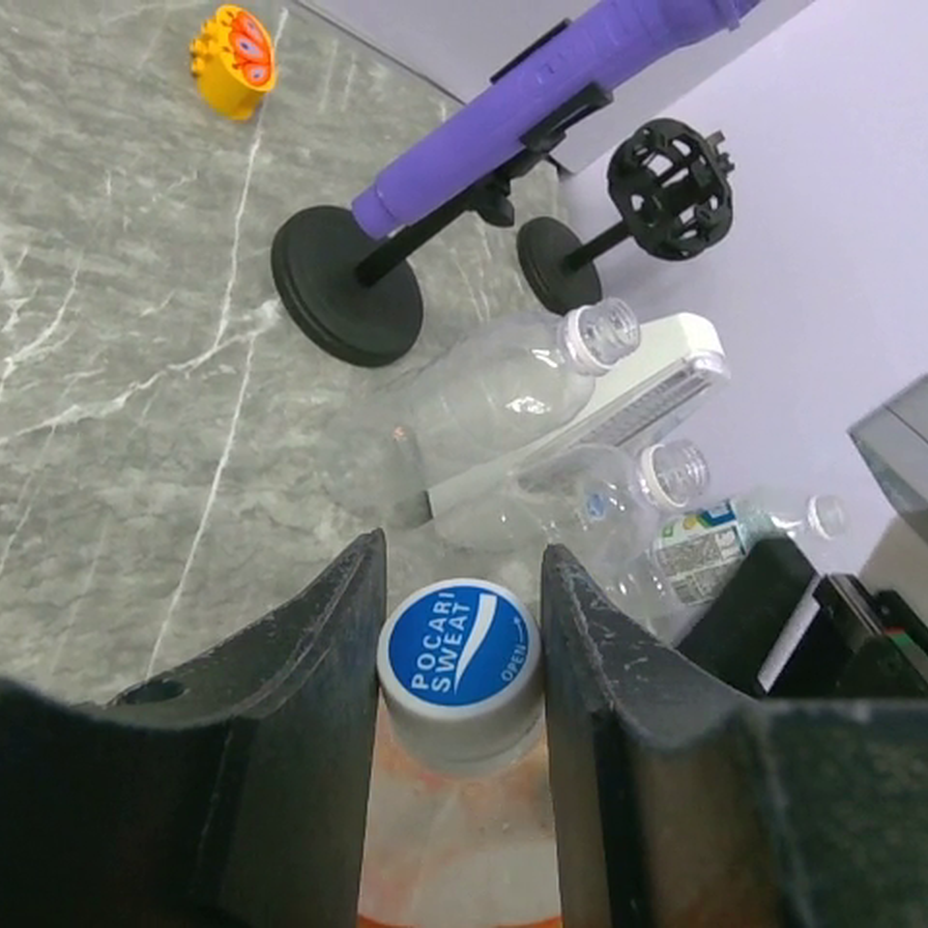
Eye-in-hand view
### From this photo, how wide is the white cap at x=461, y=642, in cm?
About 2.6 centimetres.

### The white cap at x=461, y=642 is how far from the camera, in cm?
About 13.1 centimetres.

